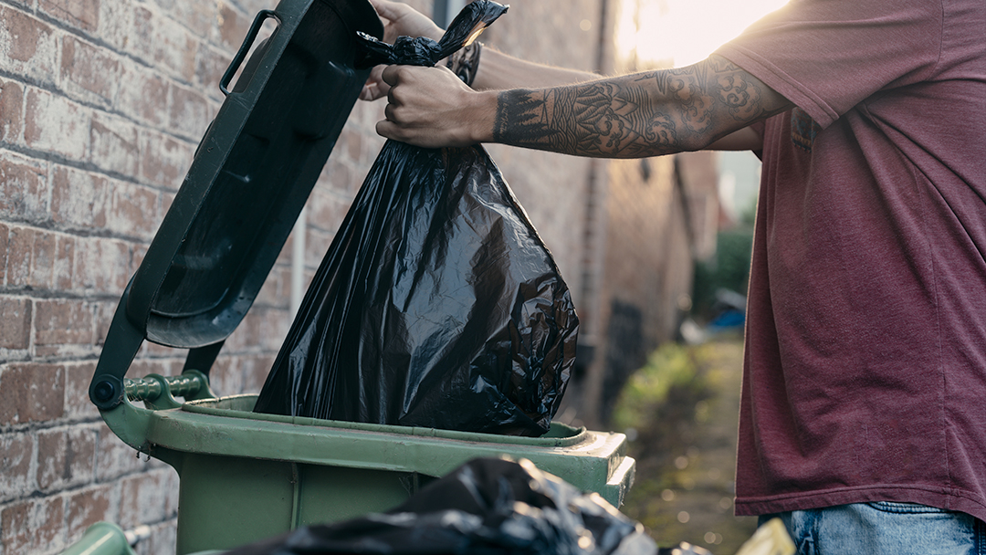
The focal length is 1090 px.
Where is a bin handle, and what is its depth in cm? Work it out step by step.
Location: (245, 48)
Opposite edges: (220, 89), (268, 10)
Size in the image = √((268 − 220)² + (89 − 10)²) = 92 px
Physical size ≈ 11.5 cm
Distance = focal length × physical size ÷ size in the image = 1090 × 11.5 ÷ 92 = 136.2 cm
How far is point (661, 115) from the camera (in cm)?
141.9
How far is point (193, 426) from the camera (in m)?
1.26
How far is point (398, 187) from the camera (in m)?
1.45
